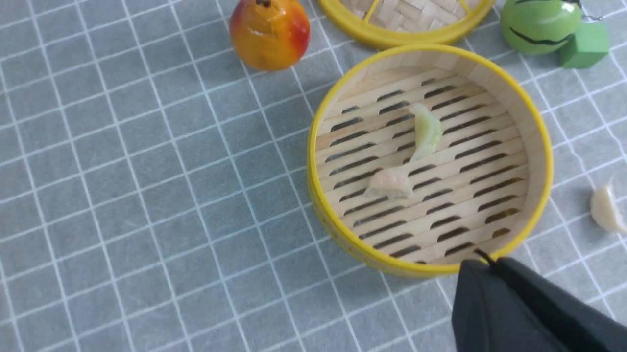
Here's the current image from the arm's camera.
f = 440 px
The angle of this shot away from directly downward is 13 degrees.
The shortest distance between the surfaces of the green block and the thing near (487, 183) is 9.8 centimeters.
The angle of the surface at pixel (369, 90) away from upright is 82 degrees.
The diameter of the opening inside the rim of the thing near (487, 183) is 20.8 centimeters.
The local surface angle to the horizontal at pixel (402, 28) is 9 degrees.
